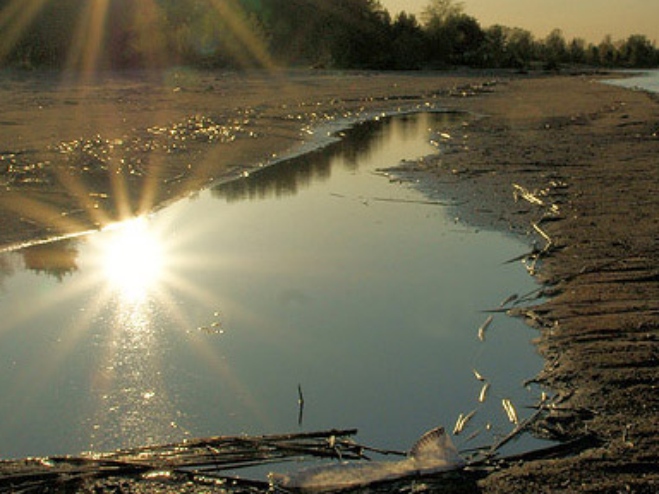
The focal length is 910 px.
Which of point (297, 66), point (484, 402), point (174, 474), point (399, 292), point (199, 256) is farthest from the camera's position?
point (297, 66)

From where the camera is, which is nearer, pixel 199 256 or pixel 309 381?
pixel 309 381

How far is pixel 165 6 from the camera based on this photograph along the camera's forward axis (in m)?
60.6

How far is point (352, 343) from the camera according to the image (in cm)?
645

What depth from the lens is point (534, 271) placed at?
8.51 meters

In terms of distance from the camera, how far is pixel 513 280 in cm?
825

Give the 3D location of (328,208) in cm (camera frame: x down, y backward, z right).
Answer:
(-55, -1240, 0)

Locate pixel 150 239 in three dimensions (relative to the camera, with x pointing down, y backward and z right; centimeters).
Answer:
(-12, -1021, -196)

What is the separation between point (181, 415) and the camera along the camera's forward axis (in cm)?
519

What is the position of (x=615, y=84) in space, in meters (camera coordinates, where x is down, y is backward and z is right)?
(-10.75, -58.24, 19.02)

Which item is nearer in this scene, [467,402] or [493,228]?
[467,402]

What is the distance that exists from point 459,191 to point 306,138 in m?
9.86

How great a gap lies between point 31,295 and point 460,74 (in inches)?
2869

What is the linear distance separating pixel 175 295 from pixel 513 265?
10.7 feet

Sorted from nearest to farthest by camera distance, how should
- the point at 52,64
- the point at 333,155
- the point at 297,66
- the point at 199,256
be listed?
the point at 199,256 → the point at 333,155 → the point at 52,64 → the point at 297,66

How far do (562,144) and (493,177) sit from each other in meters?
5.12

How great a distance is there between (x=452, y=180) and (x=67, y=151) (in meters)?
6.99

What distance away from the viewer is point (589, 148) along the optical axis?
18340 mm

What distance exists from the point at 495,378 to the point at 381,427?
43.1 inches

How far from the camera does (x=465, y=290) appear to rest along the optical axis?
794cm

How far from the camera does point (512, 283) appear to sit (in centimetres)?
813

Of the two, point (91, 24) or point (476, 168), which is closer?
point (476, 168)

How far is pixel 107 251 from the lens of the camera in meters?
9.57
